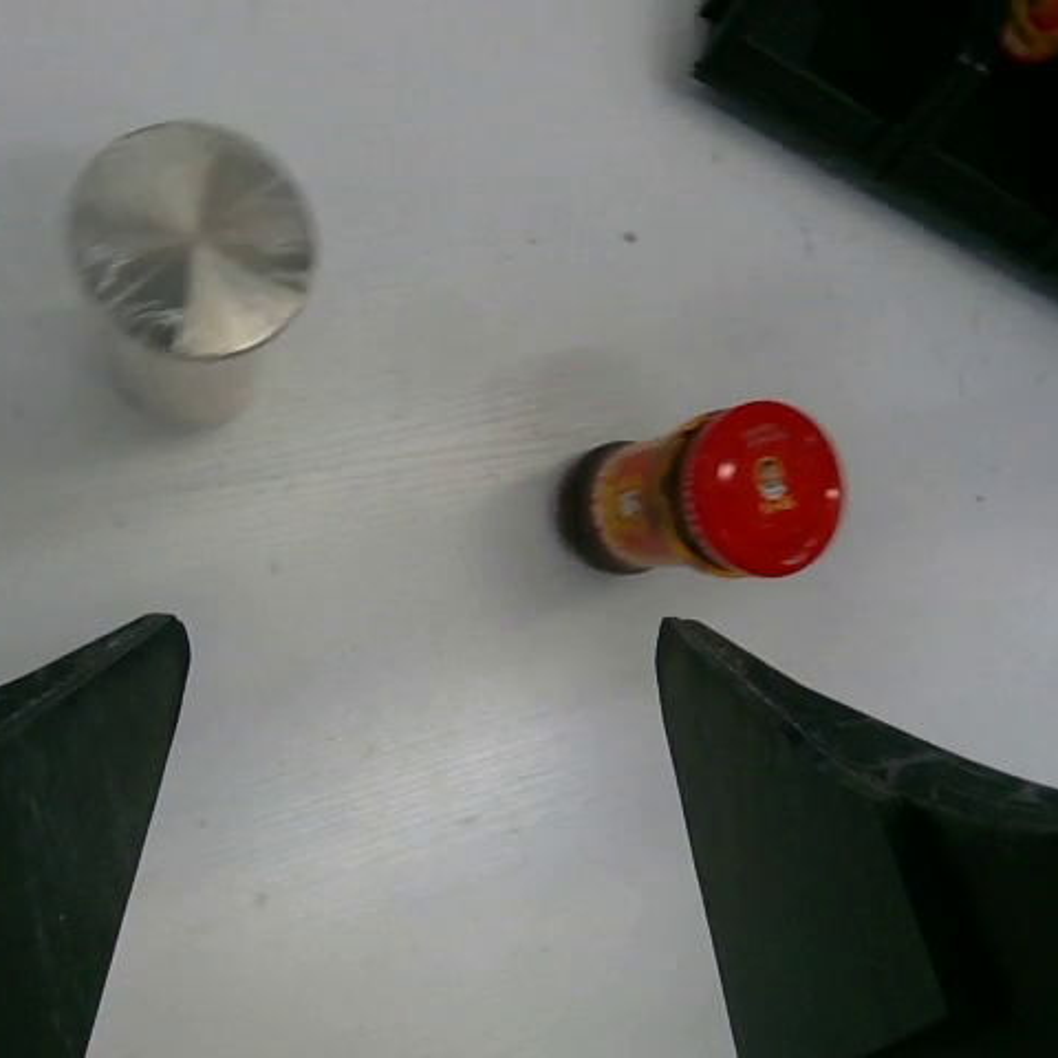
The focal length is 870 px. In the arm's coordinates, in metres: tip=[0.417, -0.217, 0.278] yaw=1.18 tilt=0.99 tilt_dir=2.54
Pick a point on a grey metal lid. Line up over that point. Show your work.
Grey metal lid: pixel (188, 221)
Spot straight below the gripper: (267, 612)
Gap right in the picture: about -0.040 m
Gap up in the picture: about 0.111 m
Picture right, in the arm's axes = (cos(yaw), sin(yaw)) = (cos(1.18), sin(1.18)) = (0.381, 0.925)
Picture up, in the arm's axes = (-sin(yaw), cos(yaw)) = (-0.925, 0.381)
Move = gap right * picture right + gap up * picture up = -0.040 * (0.381, 0.925) + 0.111 * (-0.925, 0.381) = (-0.118, 0.005) m
New position = tip + move = (0.417, -0.217) + (-0.118, 0.005) = (0.299, -0.212) m
Length of the move = sqrt((-0.118)^2 + 0.005^2) = 0.118 m
Lined up before moving (within 0.02 m)? 0.118 >= 0.02, so no
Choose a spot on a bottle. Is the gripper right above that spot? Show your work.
Bottle: pixel (732, 494)
Spot straight below the gripper: (267, 612)
Gap right in the picture: about 0.148 m
Gap up in the picture: about 0.043 m
Picture right, in the arm's axes = (cos(yaw), sin(yaw)) = (cos(1.18), sin(1.18)) = (0.381, 0.925)
Picture up, in the arm's axes = (-sin(yaw), cos(yaw)) = (-0.925, 0.381)
Move = gap right * picture right + gap up * picture up = 0.148 * (0.381, 0.925) + 0.043 * (-0.925, 0.381) = (0.017, 0.153) m
New position = tip + move = (0.417, -0.217) + (0.017, 0.153) = (0.434, -0.064) m
Length of the move = sqrt(0.017^2 + 0.153^2) = 0.154 m
Lined up (within 0.02 m)? 0.154 >= 0.02, so no
